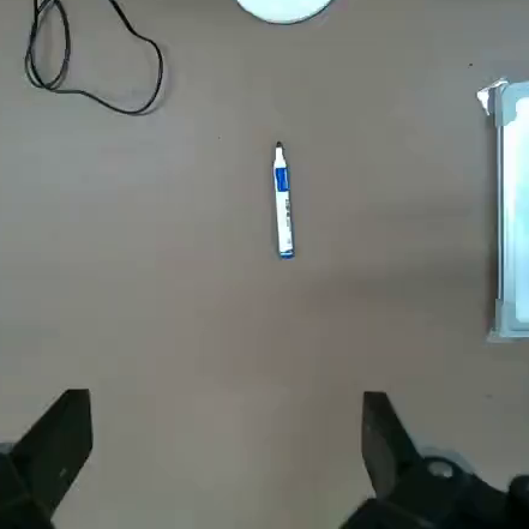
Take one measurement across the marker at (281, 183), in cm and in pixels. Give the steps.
Actual span ≈ 13.5 cm
Edge pixels: (278, 143), (287, 258)
Span in the image = √((287 − 278)² + (258 − 143)²) = 115 px
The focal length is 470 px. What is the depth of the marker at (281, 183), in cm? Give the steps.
Distance = focal length × actual span / span in the image = 470 × 13.5 / 115 = 55.2 cm
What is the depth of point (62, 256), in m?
0.581
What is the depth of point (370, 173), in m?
0.548
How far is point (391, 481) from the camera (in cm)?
10.7
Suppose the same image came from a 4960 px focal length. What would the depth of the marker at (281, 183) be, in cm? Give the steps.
Distance = focal length × actual span / span in the image = 4960 × 13.5 / 115 = 582.3 cm
